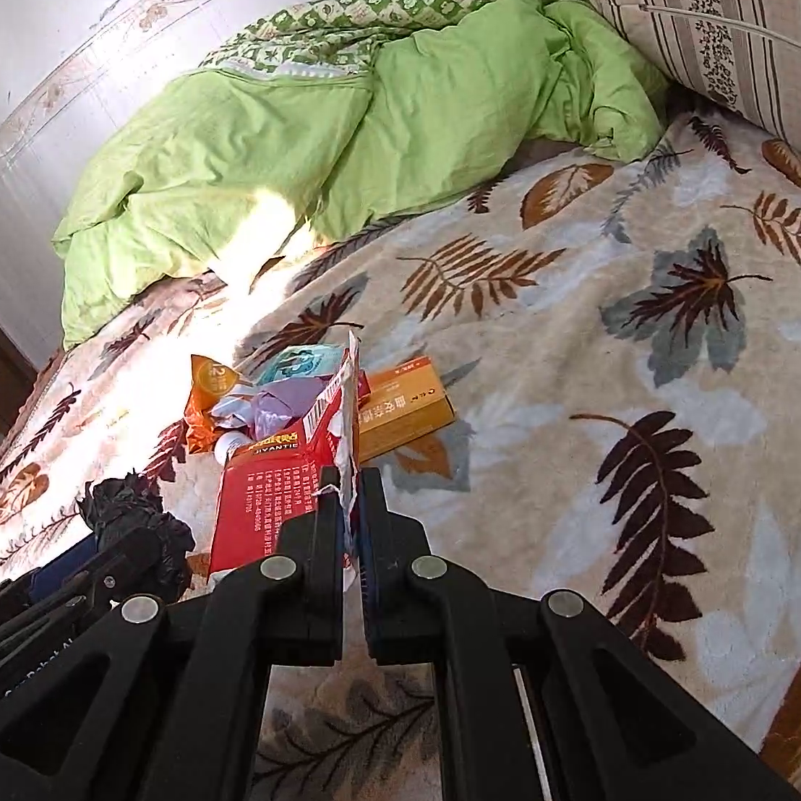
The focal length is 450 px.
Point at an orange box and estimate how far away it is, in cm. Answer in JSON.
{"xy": [406, 405], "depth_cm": 27.5}
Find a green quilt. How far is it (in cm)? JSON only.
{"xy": [346, 111], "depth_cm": 53.6}
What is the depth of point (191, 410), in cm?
32.1
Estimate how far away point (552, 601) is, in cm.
6.6
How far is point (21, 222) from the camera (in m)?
0.892
